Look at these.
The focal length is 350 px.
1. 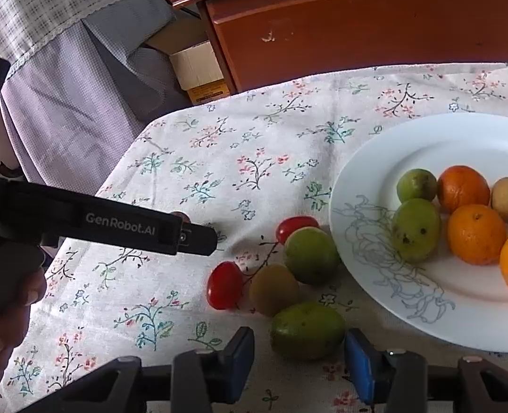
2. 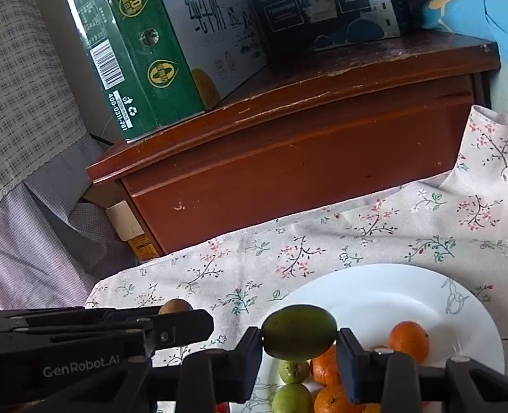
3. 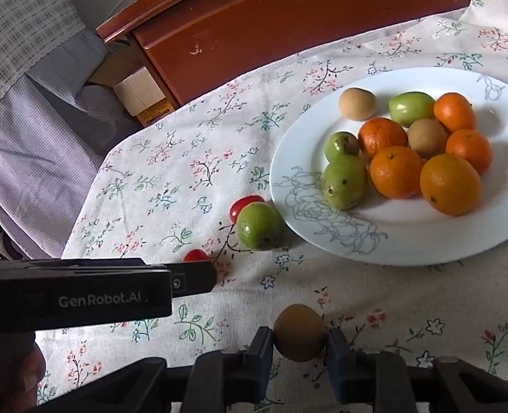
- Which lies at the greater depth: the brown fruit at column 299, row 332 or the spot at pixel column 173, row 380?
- the brown fruit at column 299, row 332
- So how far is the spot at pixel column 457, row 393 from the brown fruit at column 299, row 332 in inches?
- 3.1 inches
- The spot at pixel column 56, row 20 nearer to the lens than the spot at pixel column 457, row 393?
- no
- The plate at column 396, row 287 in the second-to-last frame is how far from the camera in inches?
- 10.9 inches
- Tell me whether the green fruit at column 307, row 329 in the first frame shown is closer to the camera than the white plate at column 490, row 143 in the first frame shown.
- yes
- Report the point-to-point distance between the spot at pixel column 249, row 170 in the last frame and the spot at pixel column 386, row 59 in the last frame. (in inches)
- 7.2 inches
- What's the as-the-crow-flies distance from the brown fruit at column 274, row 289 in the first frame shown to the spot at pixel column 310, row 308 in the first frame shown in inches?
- 1.5 inches
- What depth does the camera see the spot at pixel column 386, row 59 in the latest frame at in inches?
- 12.5 inches
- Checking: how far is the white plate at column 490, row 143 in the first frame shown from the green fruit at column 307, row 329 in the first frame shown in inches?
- 8.2 inches
